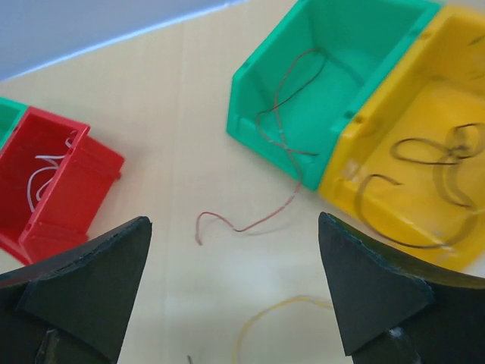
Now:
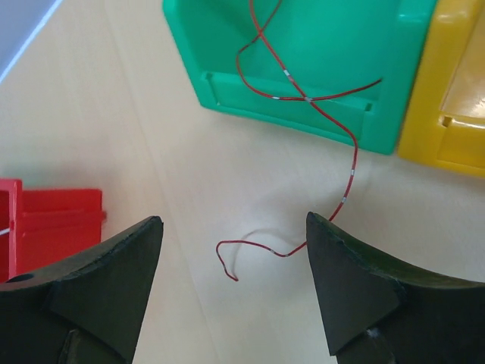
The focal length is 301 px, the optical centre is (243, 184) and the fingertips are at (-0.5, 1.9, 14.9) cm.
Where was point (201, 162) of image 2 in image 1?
[207, 164]
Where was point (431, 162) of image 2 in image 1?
[331, 200]
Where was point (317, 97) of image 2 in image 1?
[290, 148]
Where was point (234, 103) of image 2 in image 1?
[245, 137]
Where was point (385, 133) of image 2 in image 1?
[314, 178]
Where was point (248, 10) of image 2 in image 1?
[273, 94]
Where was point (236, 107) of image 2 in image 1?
[245, 139]
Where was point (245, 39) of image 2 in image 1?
[265, 107]
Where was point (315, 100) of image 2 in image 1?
[288, 150]
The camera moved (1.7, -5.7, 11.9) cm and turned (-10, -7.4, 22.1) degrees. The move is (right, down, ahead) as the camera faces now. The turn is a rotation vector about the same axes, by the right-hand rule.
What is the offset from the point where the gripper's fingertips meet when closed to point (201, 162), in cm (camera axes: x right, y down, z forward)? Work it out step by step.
Same point in image 1: (207, 164)
Lens distortion: small
Corrected for the turn = (207, 164) rotated by (10, 7.4, -22.1) degrees = (230, 120)
Parallax in y = 120 - 162 = -42 px
Pixels from centre = 120 - 184 = -64 px
Depth = (focal length * move down - pixels from centre * move ahead) / parallax = (301 * (-5.7) - (-64) * 11.9) / (-42) = (-1715.7 - (-761.6)) / (-42) = -954.1 / (-42) = 22.7 cm
Right of the camera = (x - centre x) * depth / focal length = (201 - 243) * 22.7 / 301 = -3.2 cm
Down from the camera = (y - centre y) * depth / focal length = (162 - 184) * 22.7 / 301 = -1.7 cm
Offset = (right, down, depth) - fingertips = (-3.2, -1.7, 22.7) - (-0.5, 1.9, 14.9) = (-2.7, -3.6, 7.8) cm
Between the fingers? no
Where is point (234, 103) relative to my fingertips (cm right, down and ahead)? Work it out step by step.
Same point in image 1: (245, 137)
Lens distortion: small
Corrected for the turn = (245, 137) rotated by (10, 7.4, -22.1) degrees = (255, 77)
Parallax in y = 77 - 103 = -26 px
Pixels from centre = 77 - 184 = -107 px
Depth = (focal length * move down - pixels from centre * move ahead) / parallax = (301 * (-5.7) - (-107) * 11.9) / (-26) = (-1715.7 - (-1273.3)) / (-26) = -442.4 / (-26) = 17.0 cm
Right of the camera = (x - centre x) * depth / focal length = (234 - 243) * 17.0 / 301 = -0.5 cm
Down from the camera = (y - centre y) * depth / focal length = (103 - 184) * 17.0 / 301 = -4.6 cm
Offset = (right, down, depth) - fingertips = (-0.5, -4.6, 17.0) - (-0.5, 1.9, 14.9) = (0.0, -6.5, 2.1) cm
Between the fingers? no
